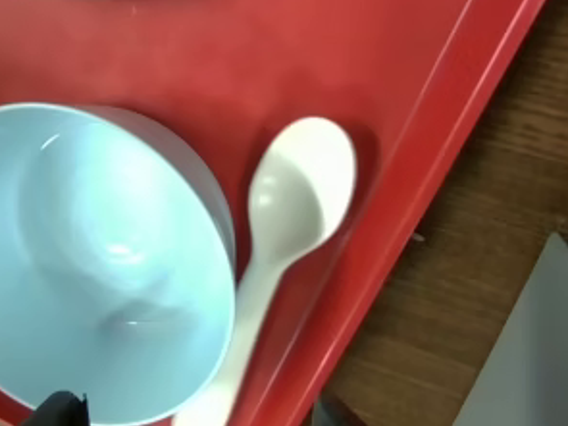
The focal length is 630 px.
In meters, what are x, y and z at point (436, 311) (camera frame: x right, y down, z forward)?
(0.053, 0.035, 0.232)

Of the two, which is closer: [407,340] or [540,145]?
[540,145]

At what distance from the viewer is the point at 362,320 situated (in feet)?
0.785

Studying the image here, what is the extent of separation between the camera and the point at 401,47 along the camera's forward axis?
198 mm

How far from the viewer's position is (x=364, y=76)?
202 mm

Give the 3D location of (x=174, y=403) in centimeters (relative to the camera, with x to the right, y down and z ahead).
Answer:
(-3.8, 6.5, 21.3)

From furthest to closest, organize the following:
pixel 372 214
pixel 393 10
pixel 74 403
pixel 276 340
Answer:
1. pixel 276 340
2. pixel 372 214
3. pixel 393 10
4. pixel 74 403

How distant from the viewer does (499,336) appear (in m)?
0.231

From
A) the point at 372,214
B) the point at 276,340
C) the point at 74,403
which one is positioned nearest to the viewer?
the point at 74,403

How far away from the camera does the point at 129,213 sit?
234 millimetres

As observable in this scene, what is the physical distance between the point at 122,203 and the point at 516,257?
139 mm

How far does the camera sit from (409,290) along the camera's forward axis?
23.1 centimetres

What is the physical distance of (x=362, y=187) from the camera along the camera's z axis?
0.217 m

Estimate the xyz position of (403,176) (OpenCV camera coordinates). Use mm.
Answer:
(37, -12, 209)

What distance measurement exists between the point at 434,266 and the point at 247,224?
0.066 metres

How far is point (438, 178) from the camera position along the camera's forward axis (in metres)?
0.196

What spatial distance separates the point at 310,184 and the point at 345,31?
5.0 cm

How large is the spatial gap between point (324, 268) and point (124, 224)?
0.077m

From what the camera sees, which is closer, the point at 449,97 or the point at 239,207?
the point at 449,97

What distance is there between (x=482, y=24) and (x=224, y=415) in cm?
17.3

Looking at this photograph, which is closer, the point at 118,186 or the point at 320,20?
the point at 320,20

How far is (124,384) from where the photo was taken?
0.752 ft

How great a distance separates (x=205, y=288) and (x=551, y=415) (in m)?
0.118
